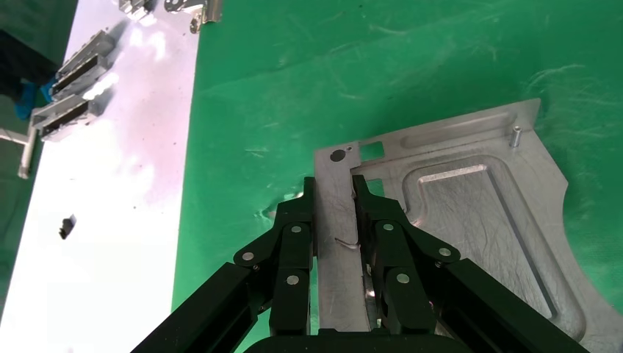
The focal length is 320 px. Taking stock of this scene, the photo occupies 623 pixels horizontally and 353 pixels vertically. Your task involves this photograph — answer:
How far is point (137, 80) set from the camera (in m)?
0.485

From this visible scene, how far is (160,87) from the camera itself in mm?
453

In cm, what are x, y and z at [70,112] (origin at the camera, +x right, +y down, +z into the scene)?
(-38.3, -10.8, 50.2)

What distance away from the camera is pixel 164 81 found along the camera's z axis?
0.453 metres

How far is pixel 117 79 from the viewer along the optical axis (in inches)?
20.00

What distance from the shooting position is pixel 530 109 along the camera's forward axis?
17.3 cm

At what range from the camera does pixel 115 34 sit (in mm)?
546

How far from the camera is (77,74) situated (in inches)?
21.15

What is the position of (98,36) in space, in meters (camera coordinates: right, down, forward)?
(-0.359, -0.241, 0.530)

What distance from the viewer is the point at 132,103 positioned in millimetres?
472

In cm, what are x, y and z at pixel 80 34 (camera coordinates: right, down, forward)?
(-43.6, -27.5, 59.6)

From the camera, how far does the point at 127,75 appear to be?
0.498m
